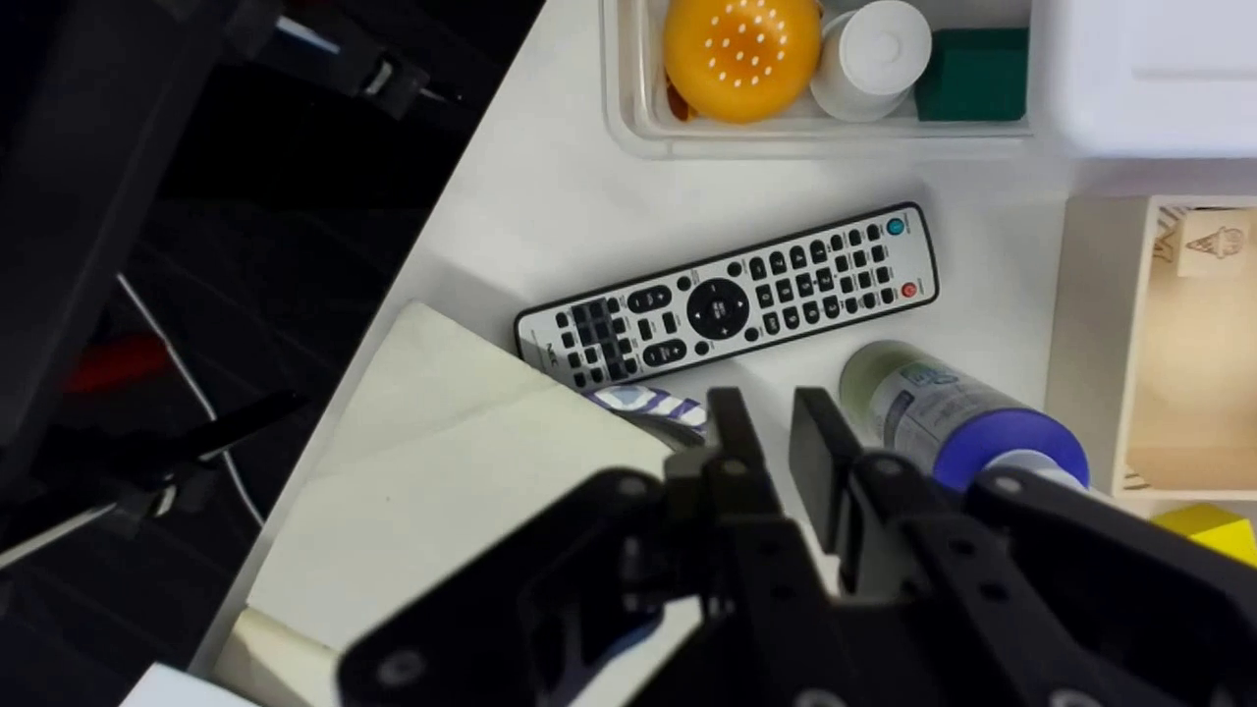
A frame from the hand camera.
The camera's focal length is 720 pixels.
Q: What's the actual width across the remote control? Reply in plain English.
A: Best guess: 0.050 m.
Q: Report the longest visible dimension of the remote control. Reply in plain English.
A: 0.209 m end to end.
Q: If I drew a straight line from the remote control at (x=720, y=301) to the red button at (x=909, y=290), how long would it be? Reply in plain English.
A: My estimate is 0.095 m.
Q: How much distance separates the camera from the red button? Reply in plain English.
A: Depth: 0.360 m.
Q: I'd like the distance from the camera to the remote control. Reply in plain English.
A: Its depth is about 0.362 m.
